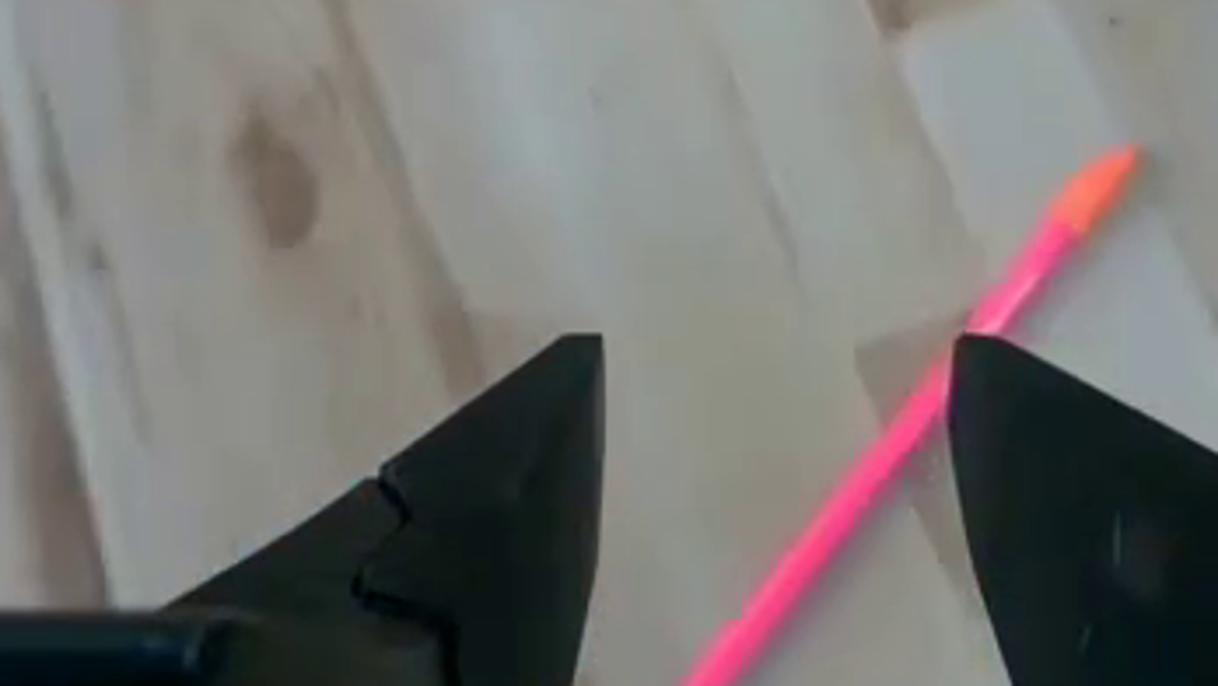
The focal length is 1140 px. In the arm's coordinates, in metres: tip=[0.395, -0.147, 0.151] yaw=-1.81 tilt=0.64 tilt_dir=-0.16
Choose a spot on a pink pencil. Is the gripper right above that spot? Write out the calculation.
Pink pencil: pixel (1093, 187)
Going straight down, the gripper lands at: (784, 477)
Offset right in the picture: about 0.075 m
Offset up in the picture: about 0.067 m
Picture right, in the arm's axes = (cos(yaw), sin(yaw)) = (cos(-1.81), sin(-1.81)) = (-0.237, -0.972)
Picture up, in the arm's axes = (-sin(yaw), cos(yaw)) = (0.972, -0.237)
Move = offset right * picture right + offset up * picture up = 0.075 * (-0.237, -0.972) + 0.067 * (0.972, -0.237) = (0.047, -0.089) m
Goal = tip + move = (0.395, -0.147) + (0.047, -0.089) = (0.442, -0.236) m
Length of the move = sqrt(0.047^2 + (-0.089)^2) = 0.101 m
Lined up (within 0.02 m)? 0.101 >= 0.02, so no
